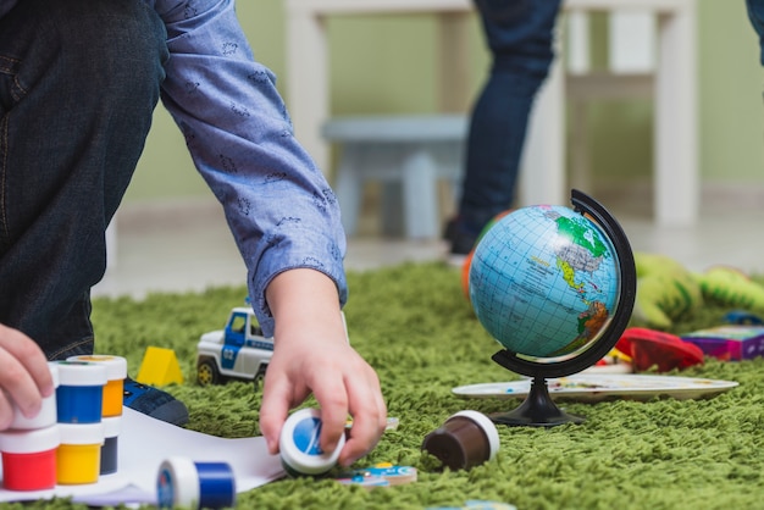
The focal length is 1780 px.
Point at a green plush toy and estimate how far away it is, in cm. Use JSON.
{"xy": [663, 290], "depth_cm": 170.3}
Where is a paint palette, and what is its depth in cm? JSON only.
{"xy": [603, 388], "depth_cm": 130.5}
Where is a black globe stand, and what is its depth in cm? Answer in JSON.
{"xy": [585, 358], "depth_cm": 122.5}
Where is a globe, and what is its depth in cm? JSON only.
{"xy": [553, 295], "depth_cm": 121.1}
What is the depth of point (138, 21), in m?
1.178
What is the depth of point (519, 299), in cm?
122.1
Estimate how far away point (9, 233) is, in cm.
120.2
